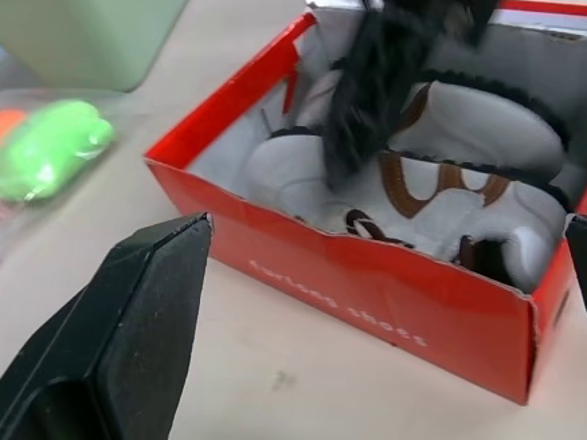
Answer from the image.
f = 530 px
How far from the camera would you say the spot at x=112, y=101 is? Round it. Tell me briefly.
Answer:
The depth of the spot at x=112, y=101 is 49 cm.
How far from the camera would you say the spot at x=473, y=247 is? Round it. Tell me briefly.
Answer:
The depth of the spot at x=473, y=247 is 19 cm.
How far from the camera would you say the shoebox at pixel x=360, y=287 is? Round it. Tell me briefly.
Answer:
The depth of the shoebox at pixel x=360, y=287 is 22 cm.
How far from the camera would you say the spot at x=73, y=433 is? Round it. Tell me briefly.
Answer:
The depth of the spot at x=73, y=433 is 6 cm.
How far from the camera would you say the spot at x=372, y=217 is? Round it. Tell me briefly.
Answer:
The depth of the spot at x=372, y=217 is 22 cm.
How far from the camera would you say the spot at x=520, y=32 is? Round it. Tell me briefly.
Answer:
The depth of the spot at x=520, y=32 is 24 cm.
